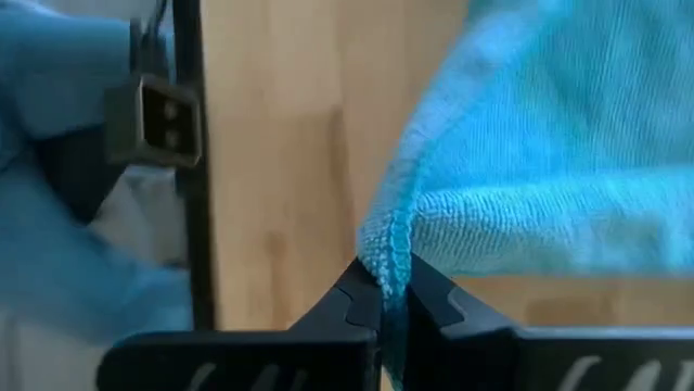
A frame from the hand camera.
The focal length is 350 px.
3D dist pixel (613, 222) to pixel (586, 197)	1.5cm
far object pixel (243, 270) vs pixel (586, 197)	pixel (243, 270)
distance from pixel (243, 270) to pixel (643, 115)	23.1cm
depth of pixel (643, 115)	16.7cm
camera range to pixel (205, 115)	23.3cm
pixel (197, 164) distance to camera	22.4cm
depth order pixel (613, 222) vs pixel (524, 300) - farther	pixel (524, 300)
